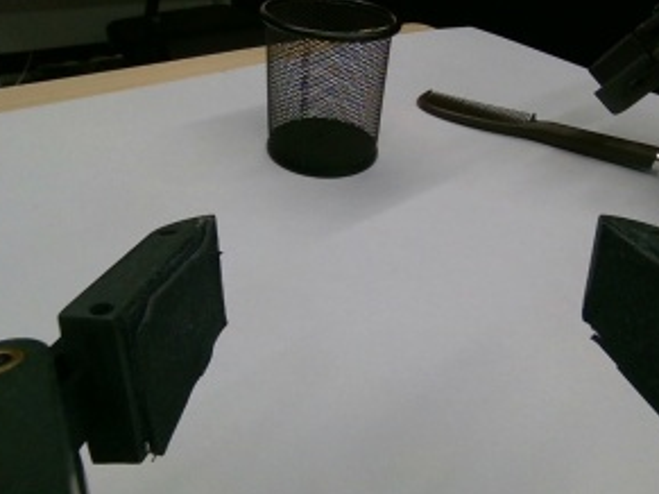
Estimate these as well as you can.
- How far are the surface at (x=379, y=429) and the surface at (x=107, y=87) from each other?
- 41.5 cm
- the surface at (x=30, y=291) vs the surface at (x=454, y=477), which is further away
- The surface at (x=30, y=291)
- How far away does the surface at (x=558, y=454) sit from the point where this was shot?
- 19.6 cm
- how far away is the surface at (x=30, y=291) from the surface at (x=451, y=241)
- 22.8 cm
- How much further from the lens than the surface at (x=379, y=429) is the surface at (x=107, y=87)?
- 26.9 cm
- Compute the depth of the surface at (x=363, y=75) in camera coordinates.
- 30.6 cm
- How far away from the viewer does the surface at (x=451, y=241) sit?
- 30.2 cm
